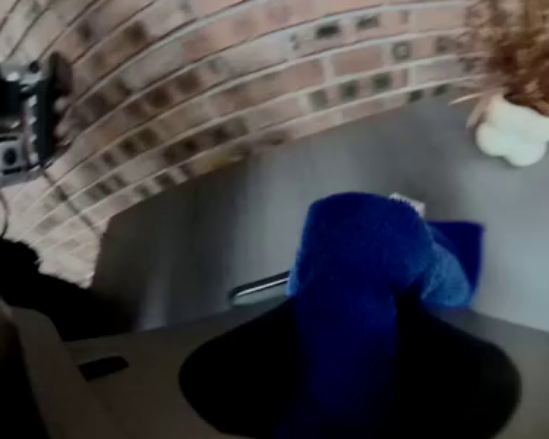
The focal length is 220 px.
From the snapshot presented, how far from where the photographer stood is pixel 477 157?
20.3 cm

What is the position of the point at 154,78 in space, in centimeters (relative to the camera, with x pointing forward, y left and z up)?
(36.4, 24.1, 24.9)

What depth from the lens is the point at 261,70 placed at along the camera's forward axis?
1.191ft

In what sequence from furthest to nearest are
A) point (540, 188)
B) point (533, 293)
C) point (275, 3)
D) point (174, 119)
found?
1. point (174, 119)
2. point (275, 3)
3. point (540, 188)
4. point (533, 293)

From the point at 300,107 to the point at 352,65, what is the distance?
13.7cm

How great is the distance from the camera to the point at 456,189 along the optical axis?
20.2 cm

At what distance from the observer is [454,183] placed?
0.205m

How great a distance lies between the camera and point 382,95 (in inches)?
15.52

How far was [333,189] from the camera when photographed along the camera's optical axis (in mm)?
276

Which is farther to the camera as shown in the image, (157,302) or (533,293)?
(157,302)

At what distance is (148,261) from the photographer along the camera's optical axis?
1.142ft

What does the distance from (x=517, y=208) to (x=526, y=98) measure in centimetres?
13.0

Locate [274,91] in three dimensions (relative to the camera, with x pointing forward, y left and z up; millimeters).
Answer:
(398, 11, 249)

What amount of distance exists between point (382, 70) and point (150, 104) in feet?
1.568

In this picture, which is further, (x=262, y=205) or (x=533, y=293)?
(x=262, y=205)

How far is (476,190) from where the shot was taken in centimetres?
18.8

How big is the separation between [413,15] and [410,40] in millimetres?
50

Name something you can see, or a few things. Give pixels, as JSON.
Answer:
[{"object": "cloth", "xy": [363, 256]}]
